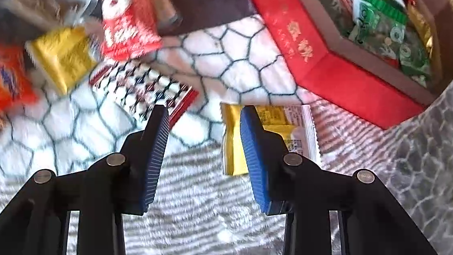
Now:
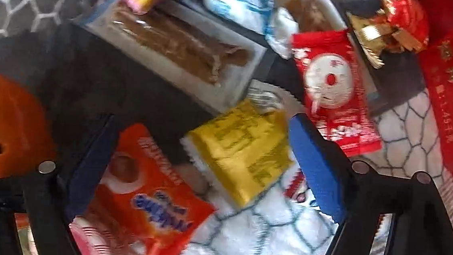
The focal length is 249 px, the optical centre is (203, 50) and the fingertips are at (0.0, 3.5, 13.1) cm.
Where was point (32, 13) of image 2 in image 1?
out of view
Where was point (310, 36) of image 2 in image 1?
out of view
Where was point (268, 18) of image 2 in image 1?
out of view
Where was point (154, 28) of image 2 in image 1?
out of view
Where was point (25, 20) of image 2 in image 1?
out of view
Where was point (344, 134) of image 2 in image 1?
[124, 36]
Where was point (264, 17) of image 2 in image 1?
out of view
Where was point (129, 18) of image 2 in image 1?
out of view
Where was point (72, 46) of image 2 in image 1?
out of view
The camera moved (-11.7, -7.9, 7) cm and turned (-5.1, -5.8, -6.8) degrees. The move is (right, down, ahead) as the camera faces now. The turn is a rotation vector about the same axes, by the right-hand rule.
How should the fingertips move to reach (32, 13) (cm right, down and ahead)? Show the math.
Match in image 1: out of view, so can't triangulate
Depth ≈ 15.8 cm
Right of the camera ≈ -13.2 cm
Down from the camera ≈ -2.9 cm
From the fingertips = (right, down, depth) − fingertips = (-13.2, -2.9, 15.8) − (0.0, 3.5, 13.1) = (-13.2, -6.4, 2.7) cm
If I closed now, would that point be between the fingertips? no
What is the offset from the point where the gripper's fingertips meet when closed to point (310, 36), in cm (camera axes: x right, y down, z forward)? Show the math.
Match in image 1: out of view, so can't triangulate
Depth ≈ 13.6 cm
Right of the camera ≈ 6.3 cm
Down from the camera ≈ -0.8 cm
From the fingertips = (right, down, depth) − fingertips = (6.3, -0.8, 13.6) − (0.0, 3.5, 13.1) = (6.3, -4.3, 0.5) cm
If I closed now, would that point be between the fingertips? no
